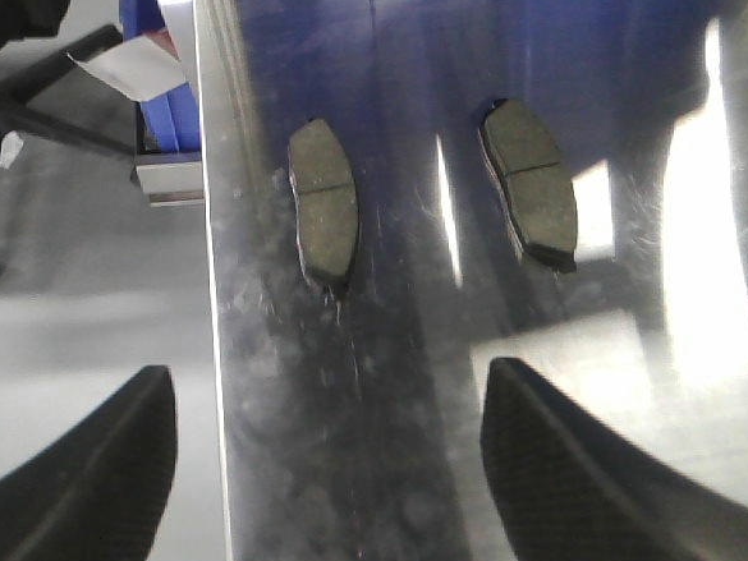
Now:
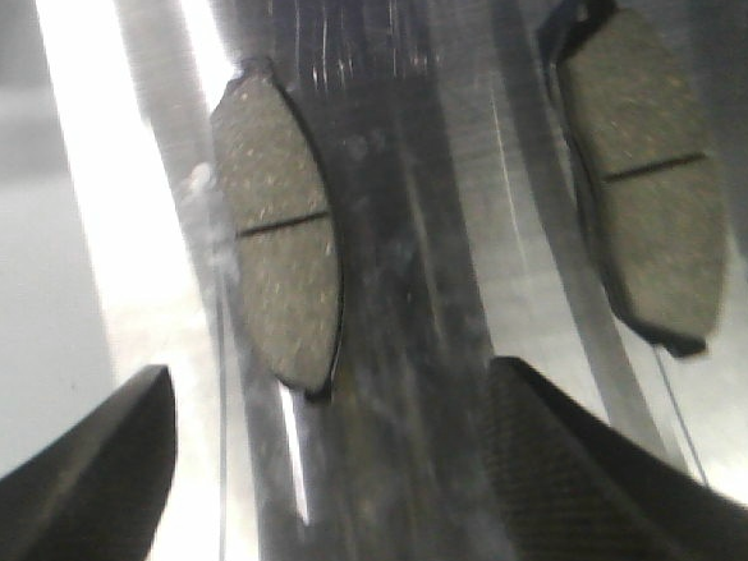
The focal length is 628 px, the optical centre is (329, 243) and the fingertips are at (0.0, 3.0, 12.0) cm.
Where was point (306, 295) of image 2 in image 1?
[337, 223]
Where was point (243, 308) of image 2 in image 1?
[300, 230]
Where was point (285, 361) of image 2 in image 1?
[323, 258]
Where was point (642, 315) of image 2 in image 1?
[533, 240]
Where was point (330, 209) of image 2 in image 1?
[354, 183]
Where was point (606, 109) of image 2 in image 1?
[505, 140]
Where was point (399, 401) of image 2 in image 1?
[391, 299]
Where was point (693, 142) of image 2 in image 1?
[553, 156]
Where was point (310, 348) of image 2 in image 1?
[338, 252]
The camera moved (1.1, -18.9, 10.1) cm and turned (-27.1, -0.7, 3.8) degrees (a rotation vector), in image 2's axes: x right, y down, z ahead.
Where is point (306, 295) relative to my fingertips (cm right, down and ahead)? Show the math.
Match in image 1: (337, 223)
Lens distortion: small
With the camera's turn undone = (337, 223) rotated by (27.1, 0.7, -3.8) degrees = (334, -105)
Disparity in y = -105 - 295 = -400 px
Pixels from centre = -105 - 243 = -348 px
Depth = (focal length × move down - pixels from centre × move ahead) / disparity = (628 × (-18.9) - (-348) × 10.1) / (-400) = (-11869.2 - (-3514.8)) / (-400) = -8354.4 / (-400) = 20.9 cm
Right of the camera = (x - centre x) × depth / focal length = (306 - 329) × 20.9 / 628 = -0.8 cm
Down from the camera = (y - centre y) × depth / focal length = (295 - 243) × 20.9 / 628 = 1.7 cm
Offset = (right, down, depth) - fingertips = (-0.8, 1.7, 20.9) - (0.0, 3.0, 12.0) = (-0.8, -1.3, 8.9) cm
Is that point where the fingertips would close? no
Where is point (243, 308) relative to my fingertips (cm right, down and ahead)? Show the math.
Match in image 1: (300, 230)
Lens distortion: small
With the camera's turn undone = (300, 230) rotated by (27.1, 0.7, -3.8) degrees = (293, -92)
Disparity in y = -92 - 308 = -400 px
Pixels from centre = -92 - 243 = -335 px
Depth = (focal length × move down - pixels from centre × move ahead) / disparity = (628 × (-18.9) - (-335) × 10.1) / (-400) = (-11869.2 - (-3383.5)) / (-400) = -8485.7 / (-400) = 21.2 cm
Right of the camera = (x - centre x) × depth / focal length = (243 - 329) × 21.2 / 628 = -2.9 cm
Down from the camera = (y - centre y) × depth / focal length = (308 - 243) × 21.2 / 628 = 2.2 cm
Offset = (right, down, depth) - fingertips = (-2.9, 2.2, 21.2) - (0.0, 3.0, 12.0) = (-2.9, -0.8, 9.2) cm
Is that point where the fingertips would close? no
